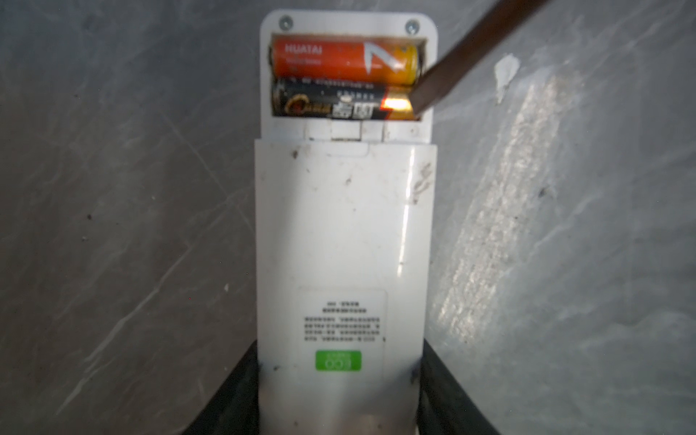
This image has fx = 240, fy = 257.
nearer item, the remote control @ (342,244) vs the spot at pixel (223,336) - The remote control @ (342,244)
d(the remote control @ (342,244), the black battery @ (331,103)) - 0.039 metres
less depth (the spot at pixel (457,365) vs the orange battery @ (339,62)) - The orange battery @ (339,62)
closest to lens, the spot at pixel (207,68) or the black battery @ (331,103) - The black battery @ (331,103)
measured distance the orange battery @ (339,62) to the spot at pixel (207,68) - 0.056 metres
